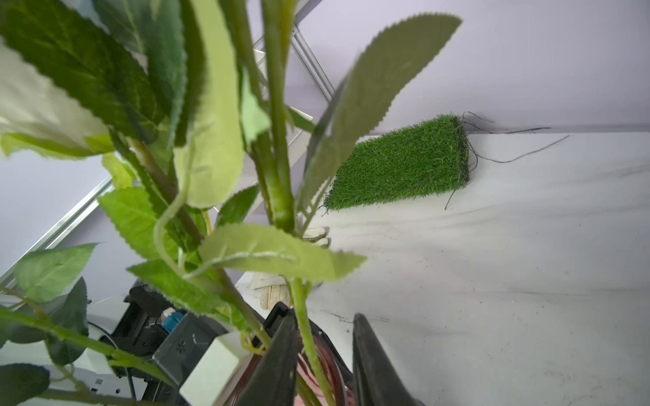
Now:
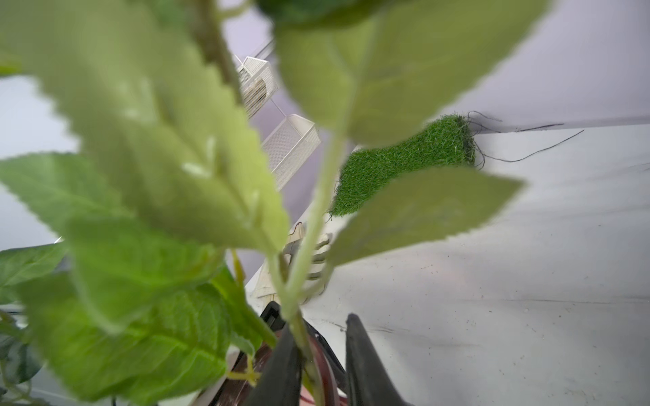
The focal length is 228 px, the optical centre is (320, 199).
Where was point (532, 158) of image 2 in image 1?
[522, 159]
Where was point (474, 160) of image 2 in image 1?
[468, 160]
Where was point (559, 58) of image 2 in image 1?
[550, 65]
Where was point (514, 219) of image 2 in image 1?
[503, 217]
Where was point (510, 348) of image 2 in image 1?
[497, 336]
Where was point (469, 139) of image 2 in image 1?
[464, 140]
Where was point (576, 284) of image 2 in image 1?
[557, 278]
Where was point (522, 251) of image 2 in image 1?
[511, 247]
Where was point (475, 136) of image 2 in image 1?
[469, 136]
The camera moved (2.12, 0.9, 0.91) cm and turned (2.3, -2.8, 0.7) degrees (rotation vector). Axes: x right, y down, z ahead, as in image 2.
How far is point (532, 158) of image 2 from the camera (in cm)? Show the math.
Match in image 1: (522, 159)
Lens distortion: small
Corrected for the turn = (522, 159) rotated by (-2.3, 2.8, -0.7) degrees = (541, 164)
Disparity in x = 541 − 532 = 9 px, too small to triangulate
Depth by eye ≈ 35.6 cm
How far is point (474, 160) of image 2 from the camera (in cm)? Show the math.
Match in image 1: (468, 160)
Lens distortion: small
Corrected for the turn = (468, 160) rotated by (-2.3, 2.8, -0.7) degrees = (483, 166)
Disparity in x = 483 − 474 = 9 px, too small to triangulate
Depth by eye ≈ 40.6 cm
